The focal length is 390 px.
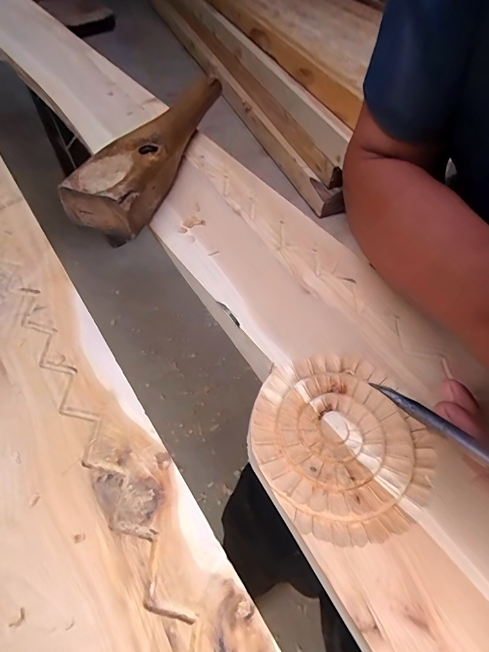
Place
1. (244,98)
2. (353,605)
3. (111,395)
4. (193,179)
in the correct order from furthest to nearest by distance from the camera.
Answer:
1. (244,98)
2. (193,179)
3. (111,395)
4. (353,605)

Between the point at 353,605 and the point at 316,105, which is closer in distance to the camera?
the point at 353,605

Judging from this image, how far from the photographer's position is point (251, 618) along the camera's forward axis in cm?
19.6

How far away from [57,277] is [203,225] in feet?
0.447

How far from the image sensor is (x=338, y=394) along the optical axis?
0.270 m

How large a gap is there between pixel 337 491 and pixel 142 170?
0.297 m

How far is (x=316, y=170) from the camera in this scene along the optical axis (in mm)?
1269

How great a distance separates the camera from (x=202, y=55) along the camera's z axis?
7.691ft

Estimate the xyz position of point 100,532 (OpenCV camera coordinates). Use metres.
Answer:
(-0.081, 0.116, 0.216)

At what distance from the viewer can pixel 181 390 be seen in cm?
91.9

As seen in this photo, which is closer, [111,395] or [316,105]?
[111,395]

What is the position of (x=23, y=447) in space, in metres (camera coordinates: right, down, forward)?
(-0.139, 0.076, 0.243)

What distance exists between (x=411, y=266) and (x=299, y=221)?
147 millimetres

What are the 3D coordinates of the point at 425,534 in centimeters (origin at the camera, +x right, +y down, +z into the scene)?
(10.4, 12.0, 22.1)

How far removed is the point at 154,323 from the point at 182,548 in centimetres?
85.3

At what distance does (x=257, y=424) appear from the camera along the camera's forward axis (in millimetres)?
258

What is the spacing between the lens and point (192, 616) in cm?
19.6

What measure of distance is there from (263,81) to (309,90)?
0.384 m

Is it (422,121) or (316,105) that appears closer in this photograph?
(422,121)

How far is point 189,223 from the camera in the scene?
36.1cm

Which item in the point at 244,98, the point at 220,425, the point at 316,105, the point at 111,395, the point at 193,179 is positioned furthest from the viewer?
the point at 244,98

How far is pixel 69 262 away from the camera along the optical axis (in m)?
1.040

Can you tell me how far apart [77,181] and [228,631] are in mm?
328
